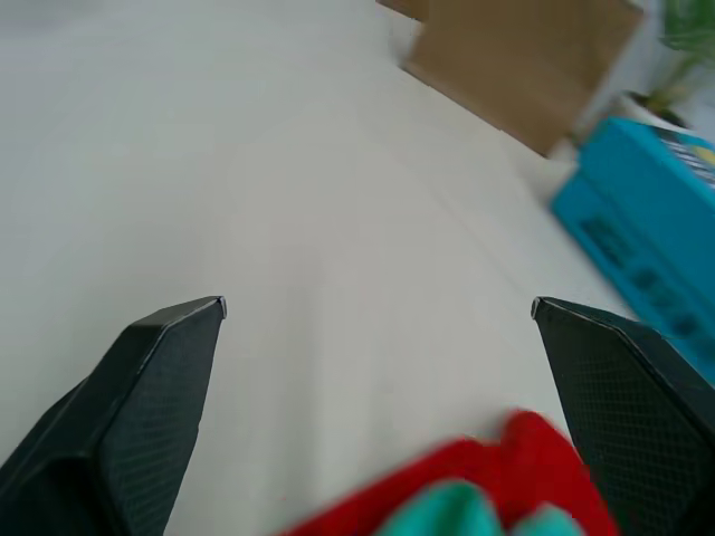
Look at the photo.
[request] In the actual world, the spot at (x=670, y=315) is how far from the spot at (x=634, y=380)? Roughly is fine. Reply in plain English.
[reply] About 34 centimetres apart.
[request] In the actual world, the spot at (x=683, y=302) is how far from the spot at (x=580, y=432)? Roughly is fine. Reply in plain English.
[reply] About 32 centimetres apart.
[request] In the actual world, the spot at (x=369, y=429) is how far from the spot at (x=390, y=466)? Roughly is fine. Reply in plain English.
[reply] About 2 centimetres apart.
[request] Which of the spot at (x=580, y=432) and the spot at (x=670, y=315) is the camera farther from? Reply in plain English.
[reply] The spot at (x=670, y=315) is further.
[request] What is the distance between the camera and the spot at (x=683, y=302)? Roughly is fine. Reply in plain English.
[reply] It's roughly 33 centimetres from the lens.
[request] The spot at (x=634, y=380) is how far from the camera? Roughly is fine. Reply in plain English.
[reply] It's 7 centimetres away.
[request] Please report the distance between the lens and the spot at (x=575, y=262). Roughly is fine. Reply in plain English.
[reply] Roughly 36 centimetres.
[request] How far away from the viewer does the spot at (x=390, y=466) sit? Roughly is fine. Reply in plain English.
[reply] Maybe 18 centimetres.
